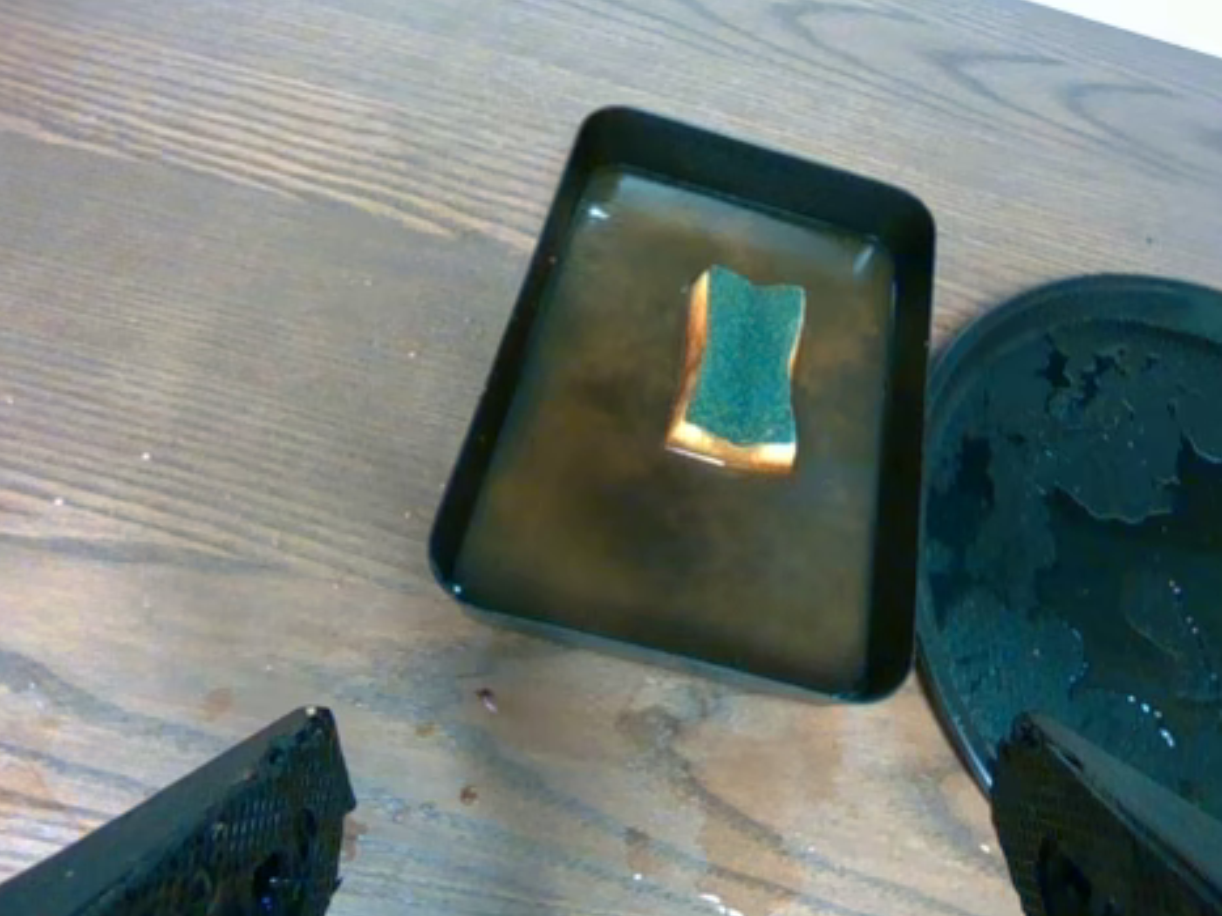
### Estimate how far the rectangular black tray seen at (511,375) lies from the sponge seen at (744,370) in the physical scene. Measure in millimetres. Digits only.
104

